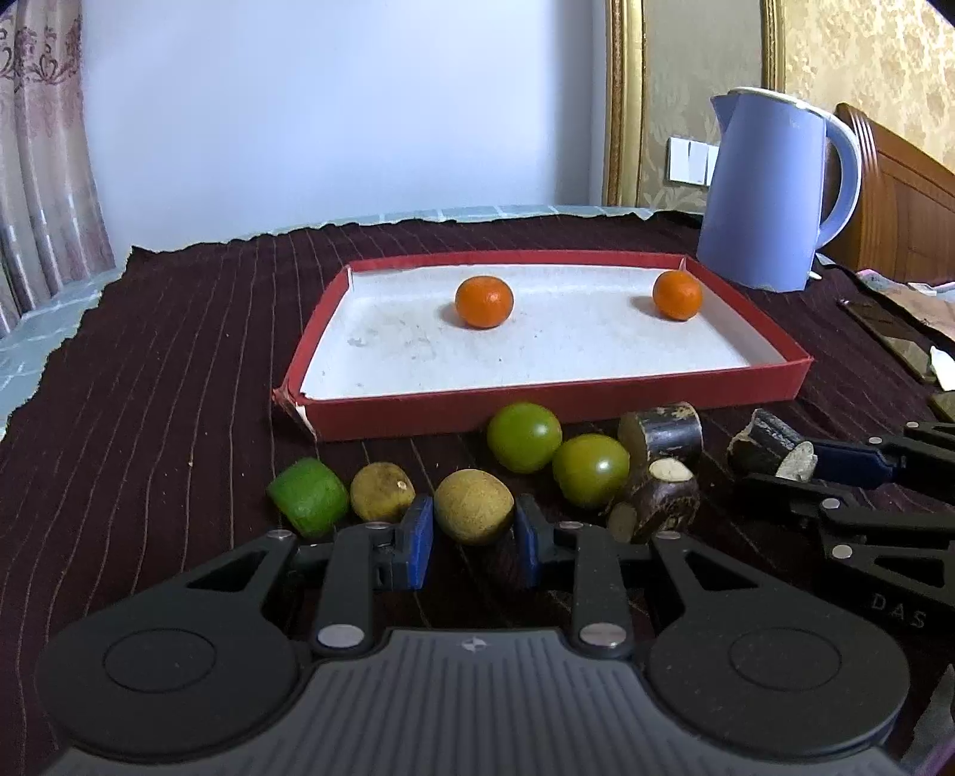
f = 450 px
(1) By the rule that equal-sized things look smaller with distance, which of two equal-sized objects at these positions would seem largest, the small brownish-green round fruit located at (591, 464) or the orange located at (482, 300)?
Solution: the small brownish-green round fruit
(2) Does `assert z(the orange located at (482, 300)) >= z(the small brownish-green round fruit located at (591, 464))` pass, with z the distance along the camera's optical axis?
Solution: yes
